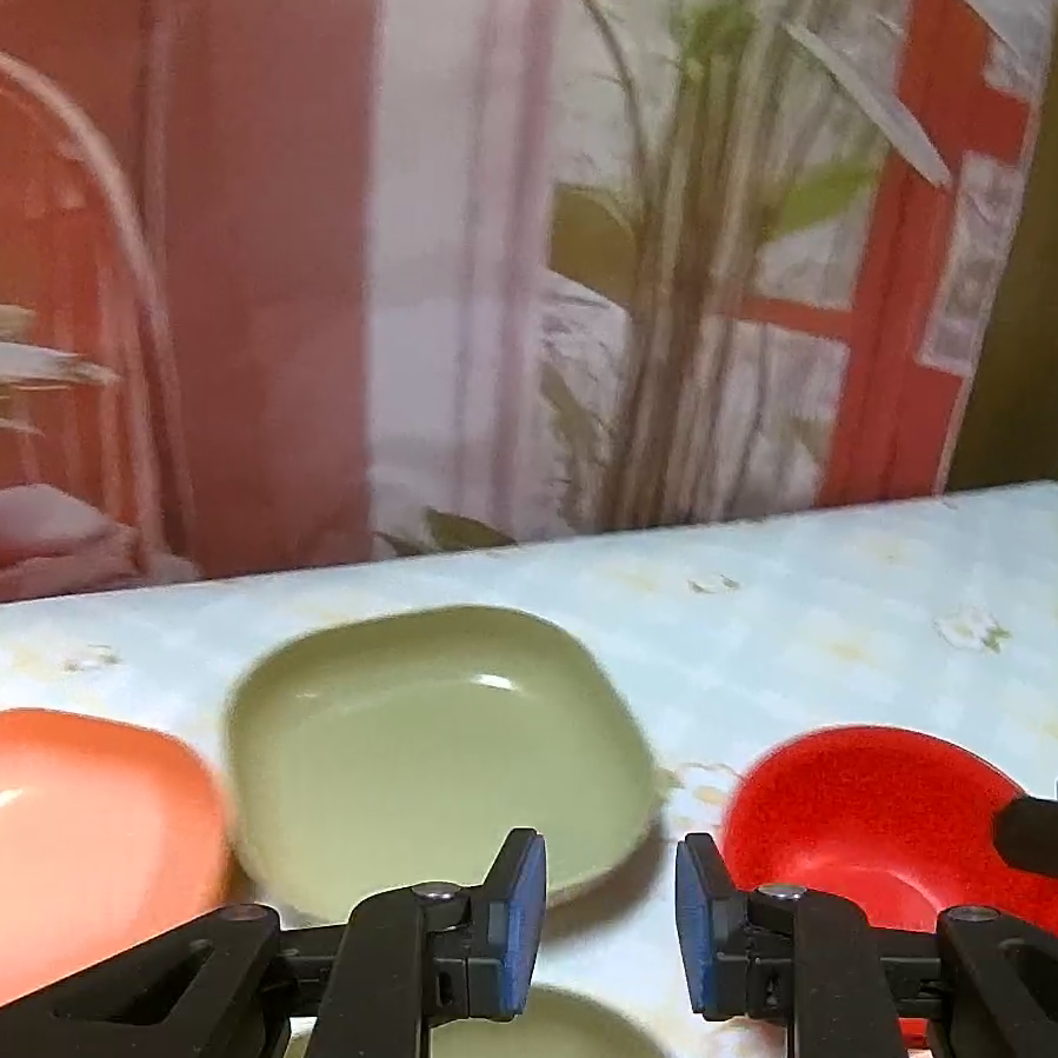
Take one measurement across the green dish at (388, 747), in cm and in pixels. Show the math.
Physical span: about 15.0 cm
Edges: (228, 779), (645, 742)
Span in the image = sqrt((645 - 228)^2 + (779 - 742)^2) = 419 px
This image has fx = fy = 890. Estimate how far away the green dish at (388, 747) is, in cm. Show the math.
Distance from the camera = focal length * physical span / span in the image = 890 * 15.0 / 419 = 31.9 cm
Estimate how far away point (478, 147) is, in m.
0.387
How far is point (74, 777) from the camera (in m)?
0.288
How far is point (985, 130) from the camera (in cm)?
43.4
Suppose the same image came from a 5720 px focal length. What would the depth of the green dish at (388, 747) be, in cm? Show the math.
Distance from the camera = focal length * physical span / span in the image = 5720 * 15.0 / 419 = 204.8 cm
